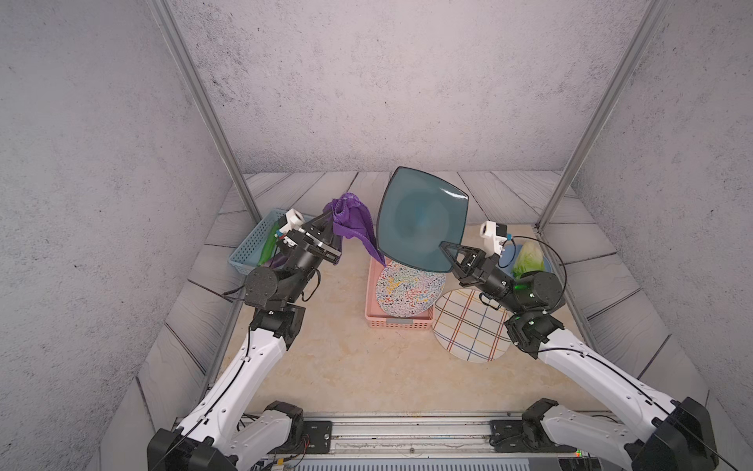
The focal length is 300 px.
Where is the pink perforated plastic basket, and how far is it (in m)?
(375, 318), 0.889 m
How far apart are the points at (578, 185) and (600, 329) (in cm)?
49.3
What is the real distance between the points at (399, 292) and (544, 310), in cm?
53.5
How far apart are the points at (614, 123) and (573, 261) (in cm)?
46.4
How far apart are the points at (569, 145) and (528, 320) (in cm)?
75.8
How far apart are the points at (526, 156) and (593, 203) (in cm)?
26.5
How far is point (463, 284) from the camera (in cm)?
62.6
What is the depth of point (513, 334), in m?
0.566
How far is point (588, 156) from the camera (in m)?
0.995
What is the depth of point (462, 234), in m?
0.609
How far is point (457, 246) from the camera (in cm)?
59.8
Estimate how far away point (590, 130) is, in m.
0.937
